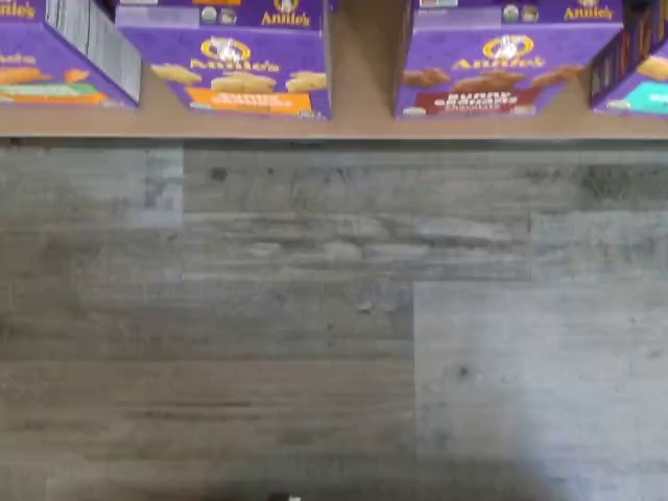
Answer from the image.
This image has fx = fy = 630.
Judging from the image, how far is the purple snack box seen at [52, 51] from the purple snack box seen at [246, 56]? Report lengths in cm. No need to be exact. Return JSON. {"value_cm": 14}
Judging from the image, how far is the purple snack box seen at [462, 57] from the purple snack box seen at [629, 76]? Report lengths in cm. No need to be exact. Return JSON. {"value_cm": 16}
